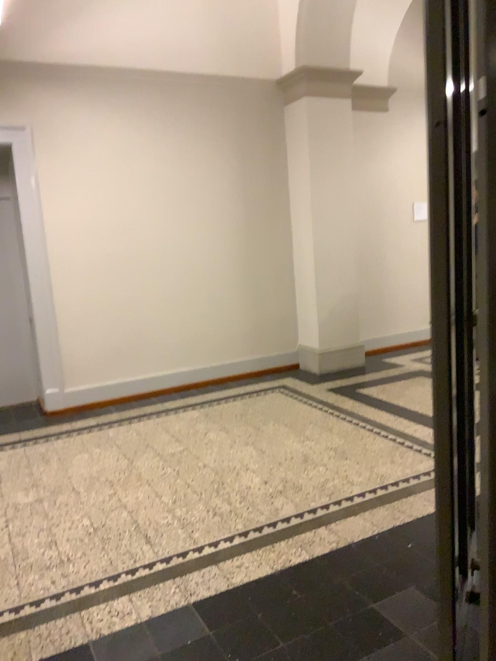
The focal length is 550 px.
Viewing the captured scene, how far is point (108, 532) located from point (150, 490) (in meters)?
0.47

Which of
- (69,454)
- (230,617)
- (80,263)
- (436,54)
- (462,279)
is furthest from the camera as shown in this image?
(80,263)

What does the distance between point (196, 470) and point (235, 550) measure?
3.24 ft

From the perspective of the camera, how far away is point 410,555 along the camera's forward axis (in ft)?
7.95

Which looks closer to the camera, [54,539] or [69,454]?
[54,539]

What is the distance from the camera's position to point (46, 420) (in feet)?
15.7

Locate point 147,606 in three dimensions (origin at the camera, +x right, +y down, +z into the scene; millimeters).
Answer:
(-396, 1127, 2186)

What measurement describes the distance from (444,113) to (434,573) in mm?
1741

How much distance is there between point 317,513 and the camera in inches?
112

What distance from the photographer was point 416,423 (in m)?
4.09

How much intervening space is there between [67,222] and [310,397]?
269cm

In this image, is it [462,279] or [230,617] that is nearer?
[462,279]

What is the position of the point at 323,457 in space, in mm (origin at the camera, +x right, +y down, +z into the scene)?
(493, 868, 3568)

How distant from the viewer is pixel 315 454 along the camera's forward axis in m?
3.62

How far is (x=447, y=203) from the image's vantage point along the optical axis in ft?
5.36

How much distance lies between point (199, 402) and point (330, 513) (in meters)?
2.31

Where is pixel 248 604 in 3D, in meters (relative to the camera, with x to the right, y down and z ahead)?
(0.00, 1.10, 2.15)

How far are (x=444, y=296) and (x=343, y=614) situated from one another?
50.4 inches

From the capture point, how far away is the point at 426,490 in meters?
3.03

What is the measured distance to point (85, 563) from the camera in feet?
8.34

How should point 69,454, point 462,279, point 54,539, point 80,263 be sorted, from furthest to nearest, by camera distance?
point 80,263, point 69,454, point 54,539, point 462,279

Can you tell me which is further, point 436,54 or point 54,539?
point 54,539

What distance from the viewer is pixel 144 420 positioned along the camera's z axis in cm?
455
